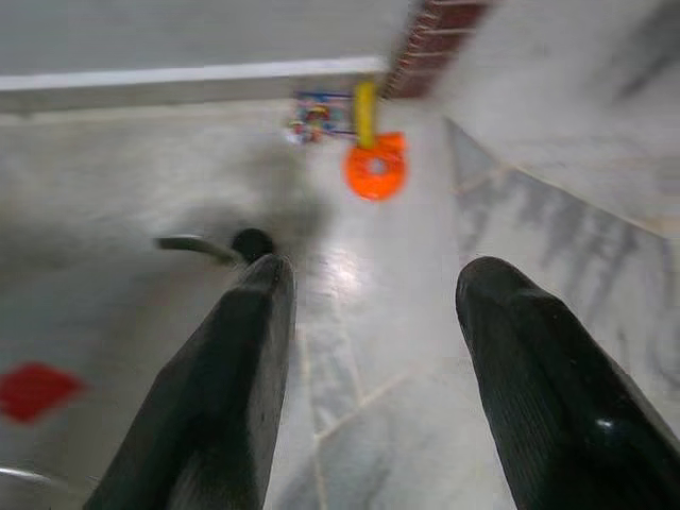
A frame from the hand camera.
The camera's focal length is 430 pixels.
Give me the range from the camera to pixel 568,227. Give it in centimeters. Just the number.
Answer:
66.0
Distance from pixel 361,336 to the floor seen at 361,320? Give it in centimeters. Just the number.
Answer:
2.4
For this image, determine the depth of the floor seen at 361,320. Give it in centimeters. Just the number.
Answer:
64.7
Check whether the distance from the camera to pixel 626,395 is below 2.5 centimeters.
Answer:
nope
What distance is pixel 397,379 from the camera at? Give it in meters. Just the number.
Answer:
0.653
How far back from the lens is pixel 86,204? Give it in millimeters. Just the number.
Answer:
622
